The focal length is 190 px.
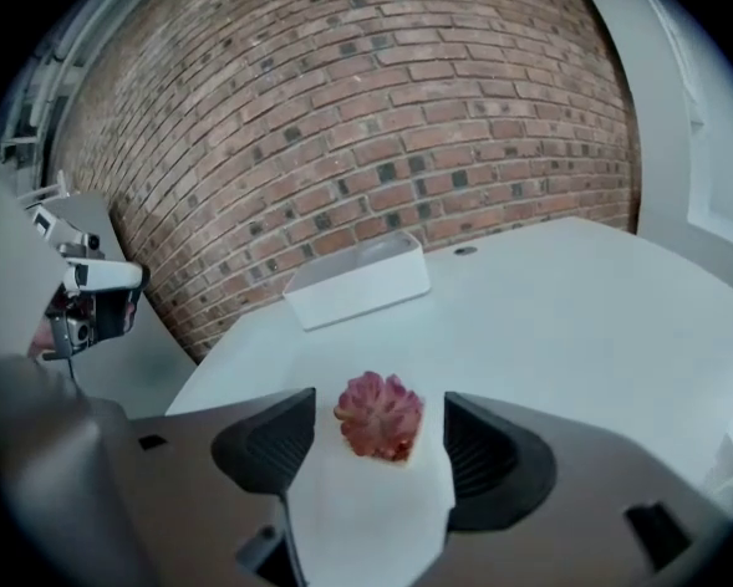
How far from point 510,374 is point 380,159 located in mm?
490

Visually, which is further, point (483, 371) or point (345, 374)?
point (345, 374)

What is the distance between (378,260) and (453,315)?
14.3cm

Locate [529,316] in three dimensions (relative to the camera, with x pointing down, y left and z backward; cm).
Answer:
(3.0, -21.9, -20.1)

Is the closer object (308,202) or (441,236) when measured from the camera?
(308,202)

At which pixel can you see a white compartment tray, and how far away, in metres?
(356, 282), 0.306 metres

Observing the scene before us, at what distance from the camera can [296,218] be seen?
467mm

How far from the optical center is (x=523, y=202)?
42.2 cm

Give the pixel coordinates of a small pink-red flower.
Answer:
[380,415]

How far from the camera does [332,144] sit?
381 mm

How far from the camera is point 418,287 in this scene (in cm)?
31.3

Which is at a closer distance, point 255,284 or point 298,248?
point 298,248

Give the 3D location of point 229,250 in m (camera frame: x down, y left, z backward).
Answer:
(-0.133, 0.421, -0.504)

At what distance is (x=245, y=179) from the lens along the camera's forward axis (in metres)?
0.412

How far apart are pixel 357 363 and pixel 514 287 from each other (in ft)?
0.910

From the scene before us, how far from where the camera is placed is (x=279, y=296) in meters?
0.580

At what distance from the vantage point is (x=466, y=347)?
0.675 feet

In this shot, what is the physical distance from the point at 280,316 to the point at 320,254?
0.201 m

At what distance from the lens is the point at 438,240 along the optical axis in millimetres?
491
